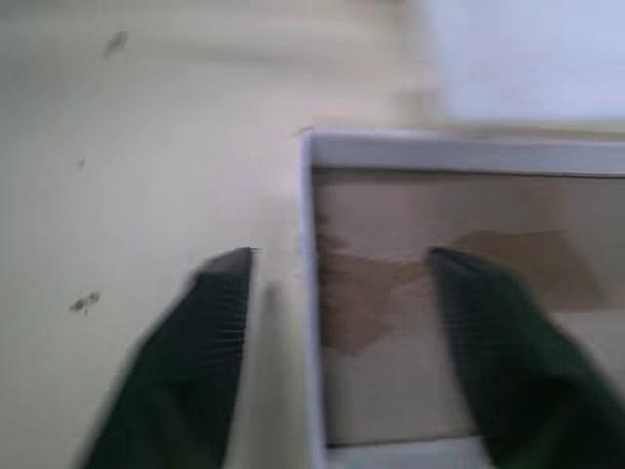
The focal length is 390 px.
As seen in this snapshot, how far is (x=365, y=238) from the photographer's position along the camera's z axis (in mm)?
115

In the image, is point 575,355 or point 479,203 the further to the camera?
point 479,203

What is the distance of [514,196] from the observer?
129 mm

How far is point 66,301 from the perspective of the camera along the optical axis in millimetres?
110

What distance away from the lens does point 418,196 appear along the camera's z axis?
125 millimetres

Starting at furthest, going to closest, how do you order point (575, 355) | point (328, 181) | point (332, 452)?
point (328, 181), point (332, 452), point (575, 355)

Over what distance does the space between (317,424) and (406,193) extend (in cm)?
7.5

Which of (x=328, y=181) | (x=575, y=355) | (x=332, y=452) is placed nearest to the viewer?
(x=575, y=355)

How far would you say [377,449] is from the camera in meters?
0.089

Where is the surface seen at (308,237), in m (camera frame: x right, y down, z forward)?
(0.000, 0.001, 0.109)

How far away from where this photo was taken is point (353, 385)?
9.7 centimetres

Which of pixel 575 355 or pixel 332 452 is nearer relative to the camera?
pixel 575 355

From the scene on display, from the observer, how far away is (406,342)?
10.2 cm

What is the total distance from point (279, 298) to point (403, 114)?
0.273 feet

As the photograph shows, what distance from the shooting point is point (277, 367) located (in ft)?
0.310

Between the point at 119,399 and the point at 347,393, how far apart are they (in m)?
0.054

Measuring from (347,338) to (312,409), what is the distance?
0.022 m

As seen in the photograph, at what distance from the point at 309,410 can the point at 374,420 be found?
0.68 inches

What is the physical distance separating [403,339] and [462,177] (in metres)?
0.062

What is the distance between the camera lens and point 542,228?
0.125 metres

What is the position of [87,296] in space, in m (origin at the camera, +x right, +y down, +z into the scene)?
(-0.064, 0.018, 0.111)

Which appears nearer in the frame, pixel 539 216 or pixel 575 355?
pixel 575 355

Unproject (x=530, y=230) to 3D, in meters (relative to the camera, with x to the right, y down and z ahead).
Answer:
(0.072, -0.001, 0.124)
